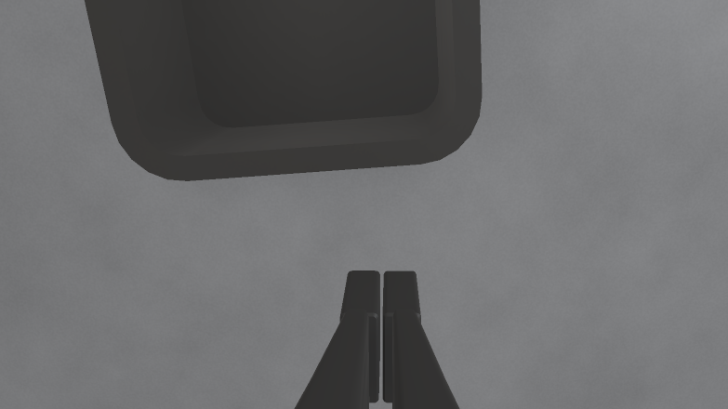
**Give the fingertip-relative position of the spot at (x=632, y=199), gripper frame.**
Right: 8.5 centimetres, up: 0.8 centimetres, forward: 6.4 centimetres

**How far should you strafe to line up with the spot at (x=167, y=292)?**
Left: 7.8 centimetres

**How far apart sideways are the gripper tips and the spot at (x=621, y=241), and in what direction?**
Right: 8.3 centimetres

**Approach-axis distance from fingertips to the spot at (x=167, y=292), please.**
6.3 centimetres

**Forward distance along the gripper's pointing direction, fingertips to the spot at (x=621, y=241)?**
6.4 centimetres

